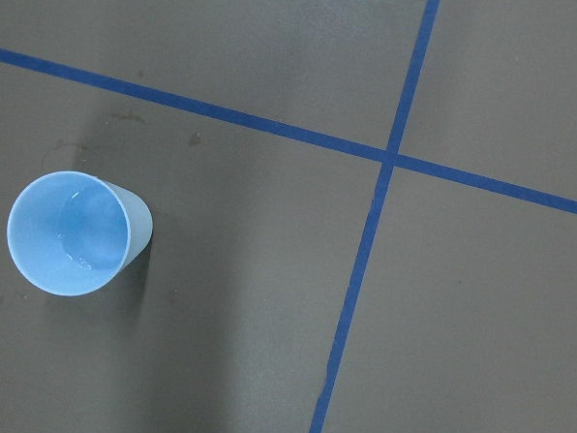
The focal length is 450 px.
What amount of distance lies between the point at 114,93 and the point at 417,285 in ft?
0.941

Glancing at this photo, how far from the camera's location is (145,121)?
0.355 metres

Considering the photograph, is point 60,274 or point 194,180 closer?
point 60,274

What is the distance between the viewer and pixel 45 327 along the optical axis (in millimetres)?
363

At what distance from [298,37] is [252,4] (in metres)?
0.044

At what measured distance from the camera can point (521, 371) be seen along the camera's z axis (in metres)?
0.368

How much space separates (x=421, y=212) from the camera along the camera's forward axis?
0.361 meters

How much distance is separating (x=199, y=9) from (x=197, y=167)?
12.3 centimetres

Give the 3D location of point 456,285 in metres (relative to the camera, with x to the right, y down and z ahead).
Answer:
(0.138, 0.056, 0.364)

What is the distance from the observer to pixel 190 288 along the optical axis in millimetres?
362

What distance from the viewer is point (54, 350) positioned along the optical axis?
0.364 m

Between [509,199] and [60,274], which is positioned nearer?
[60,274]

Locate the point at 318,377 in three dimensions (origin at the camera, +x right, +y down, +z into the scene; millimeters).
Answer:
(25, 133, 367)

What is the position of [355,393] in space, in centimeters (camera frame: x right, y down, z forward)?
(5.6, 14.7, 36.8)

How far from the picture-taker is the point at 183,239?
36.0 cm

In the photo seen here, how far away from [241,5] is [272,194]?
149mm

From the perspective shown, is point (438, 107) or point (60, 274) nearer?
point (60, 274)

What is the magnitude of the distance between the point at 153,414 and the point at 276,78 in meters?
0.290

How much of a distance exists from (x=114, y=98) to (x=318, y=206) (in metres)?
0.182

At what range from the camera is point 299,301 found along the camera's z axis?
1.192 ft

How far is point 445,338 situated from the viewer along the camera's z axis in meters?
0.366
